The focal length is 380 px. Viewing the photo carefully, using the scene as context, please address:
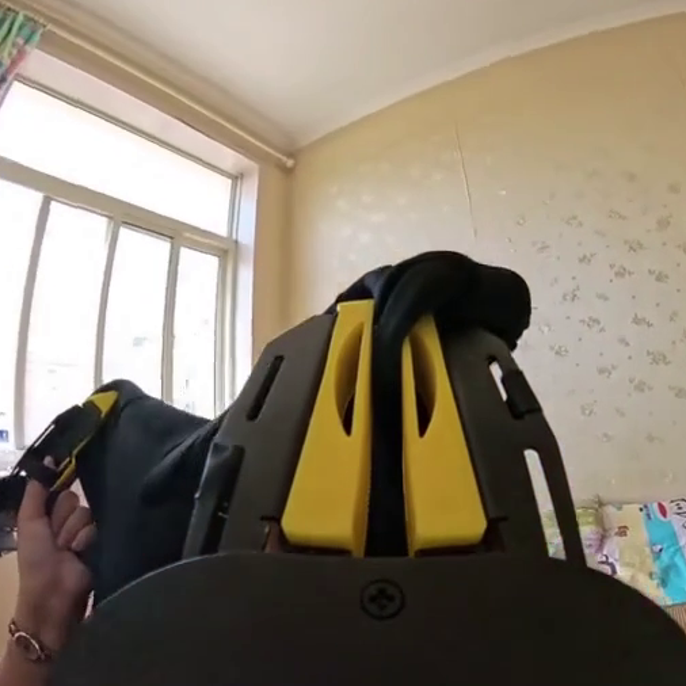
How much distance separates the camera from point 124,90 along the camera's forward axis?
5.470 feet

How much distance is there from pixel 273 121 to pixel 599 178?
7.223 ft

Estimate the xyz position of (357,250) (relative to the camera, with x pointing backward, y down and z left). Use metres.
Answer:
(-2.328, -0.578, -0.084)

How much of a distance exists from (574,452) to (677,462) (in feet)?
1.593

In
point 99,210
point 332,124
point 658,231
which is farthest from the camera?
point 332,124

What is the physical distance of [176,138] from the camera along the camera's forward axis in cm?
215.0

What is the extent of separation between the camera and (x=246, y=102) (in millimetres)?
2243

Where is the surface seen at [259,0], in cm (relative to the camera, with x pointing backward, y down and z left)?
(-147.7, -177.4, 50.0)

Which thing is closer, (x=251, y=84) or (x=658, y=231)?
(x=658, y=231)

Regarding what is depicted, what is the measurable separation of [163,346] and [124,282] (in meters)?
0.420

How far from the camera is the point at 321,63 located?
6.438 feet

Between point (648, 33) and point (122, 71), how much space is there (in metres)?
3.087

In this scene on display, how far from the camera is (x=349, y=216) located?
94.29 inches

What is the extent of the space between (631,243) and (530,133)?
831 millimetres

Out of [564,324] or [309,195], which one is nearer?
[564,324]

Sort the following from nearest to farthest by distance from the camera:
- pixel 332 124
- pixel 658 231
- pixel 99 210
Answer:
pixel 658 231
pixel 99 210
pixel 332 124

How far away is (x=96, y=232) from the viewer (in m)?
1.831

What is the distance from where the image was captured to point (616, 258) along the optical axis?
1.441 metres

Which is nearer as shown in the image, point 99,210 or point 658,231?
point 658,231

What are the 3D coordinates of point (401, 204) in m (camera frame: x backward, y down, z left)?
(-2.169, -0.835, -0.348)

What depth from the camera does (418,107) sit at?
2168 millimetres

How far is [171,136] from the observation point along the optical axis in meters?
2.116

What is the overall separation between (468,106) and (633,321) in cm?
158.5
